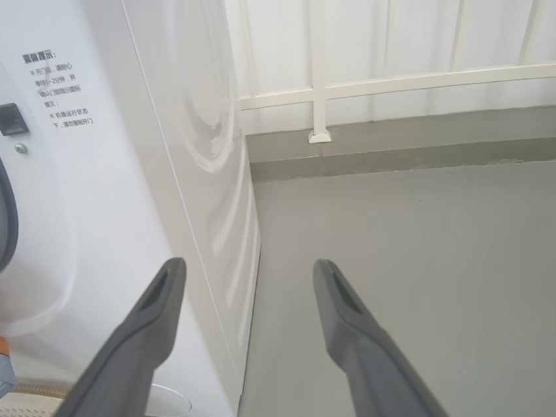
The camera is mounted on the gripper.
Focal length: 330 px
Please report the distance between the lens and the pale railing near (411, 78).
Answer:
873 mm.
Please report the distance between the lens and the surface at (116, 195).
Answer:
219 mm.
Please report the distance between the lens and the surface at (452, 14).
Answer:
812 mm.
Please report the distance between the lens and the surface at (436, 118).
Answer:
1005 mm.
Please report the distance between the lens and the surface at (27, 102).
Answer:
182 mm.
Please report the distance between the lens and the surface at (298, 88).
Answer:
895 mm.
